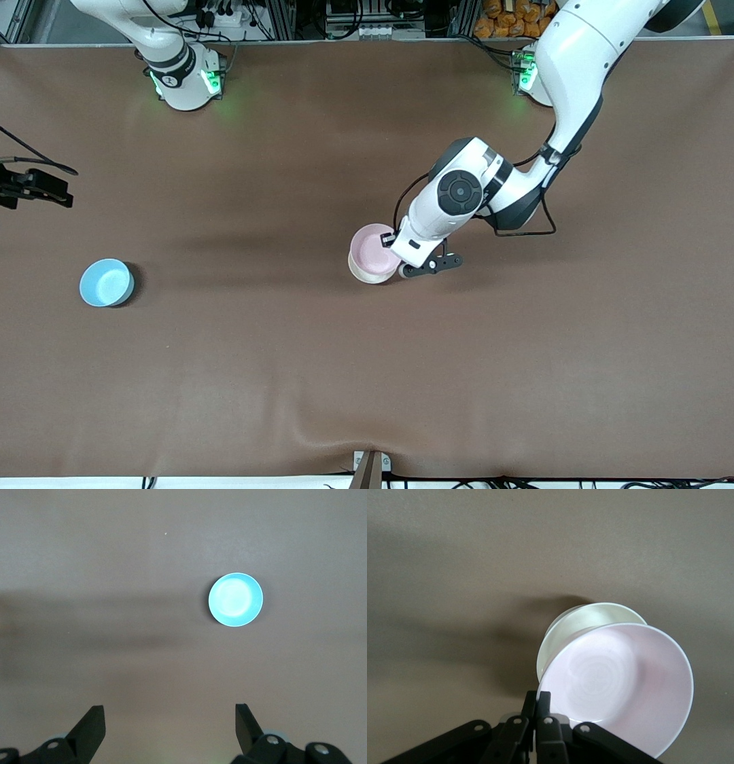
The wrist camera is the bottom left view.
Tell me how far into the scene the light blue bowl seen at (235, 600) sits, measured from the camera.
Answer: 52.5 centimeters.
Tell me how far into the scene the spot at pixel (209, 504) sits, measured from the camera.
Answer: 48.2 centimeters.
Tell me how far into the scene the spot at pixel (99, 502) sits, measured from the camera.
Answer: 48.8 centimeters.
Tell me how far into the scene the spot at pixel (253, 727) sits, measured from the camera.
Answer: 11.6 centimeters.
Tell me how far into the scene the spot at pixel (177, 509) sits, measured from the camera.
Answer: 48.7 centimeters.
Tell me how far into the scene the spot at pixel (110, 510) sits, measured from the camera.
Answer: 49.2 centimeters.
